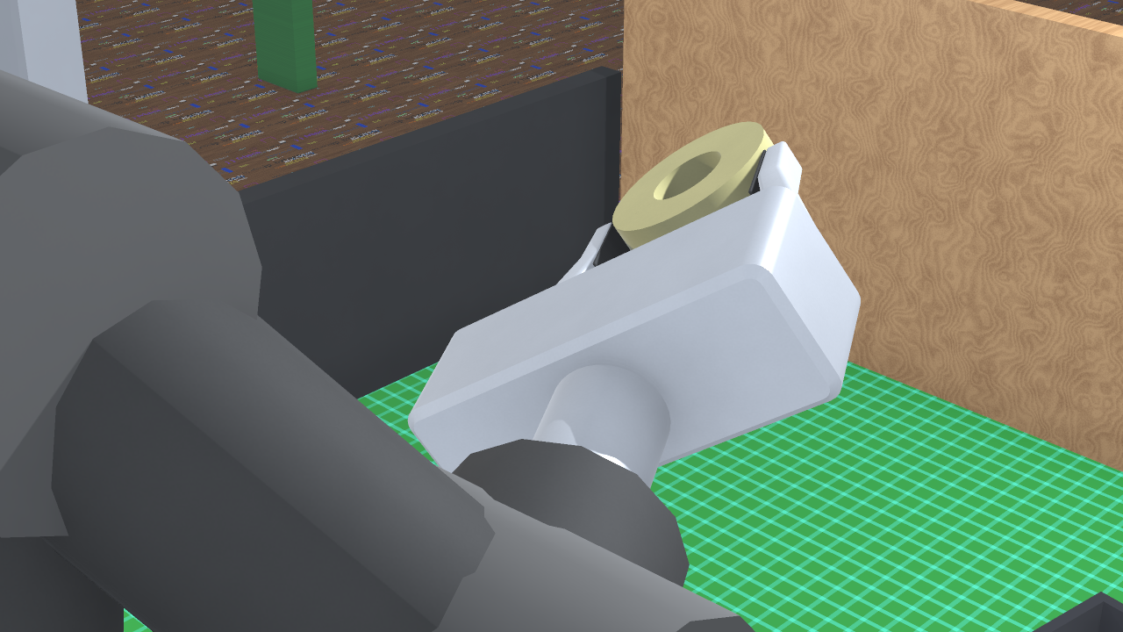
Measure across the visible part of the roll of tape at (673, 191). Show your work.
Physical span ≈ 7.3 cm
Endpoints: (612, 222), (771, 143)
Span in pixels = √((771 - 612)² + (222 - 143)²) = 178 px
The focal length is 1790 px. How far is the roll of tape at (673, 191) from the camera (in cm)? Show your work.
Distance = focal length · physical span / span in pixels = 1790 · 7.3 / 178 = 73.4 cm
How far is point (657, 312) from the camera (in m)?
0.578
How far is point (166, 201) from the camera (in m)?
0.440
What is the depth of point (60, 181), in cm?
41.5
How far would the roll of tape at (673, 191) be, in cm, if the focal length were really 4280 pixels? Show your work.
Distance = focal length · physical span / span in pixels = 4280 · 7.3 / 178 = 175.5 cm
